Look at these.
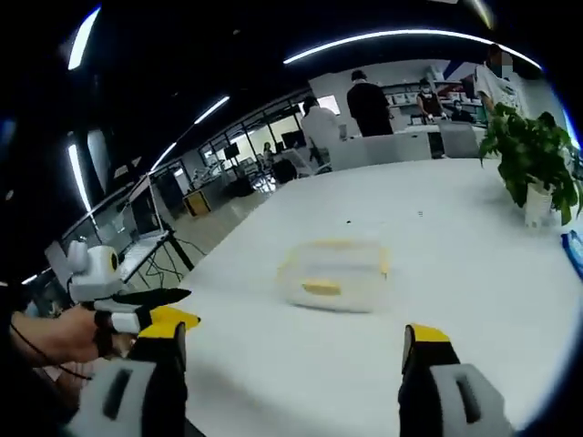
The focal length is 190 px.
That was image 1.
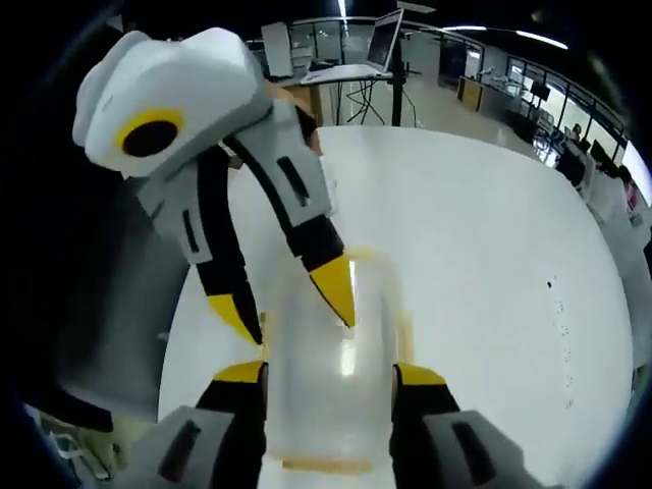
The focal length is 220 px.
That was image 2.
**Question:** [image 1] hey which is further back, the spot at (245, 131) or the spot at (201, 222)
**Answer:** the spot at (245, 131)

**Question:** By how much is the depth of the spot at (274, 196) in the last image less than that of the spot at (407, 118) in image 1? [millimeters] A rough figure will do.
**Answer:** 3264 millimetres

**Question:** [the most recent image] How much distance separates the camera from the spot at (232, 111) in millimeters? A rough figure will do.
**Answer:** 61 millimetres

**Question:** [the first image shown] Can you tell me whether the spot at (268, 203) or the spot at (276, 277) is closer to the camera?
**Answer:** the spot at (276, 277)

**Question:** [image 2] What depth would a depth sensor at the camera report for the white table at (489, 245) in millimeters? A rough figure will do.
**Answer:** 262 millimetres

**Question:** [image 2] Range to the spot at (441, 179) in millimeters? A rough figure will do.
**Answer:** 350 millimetres

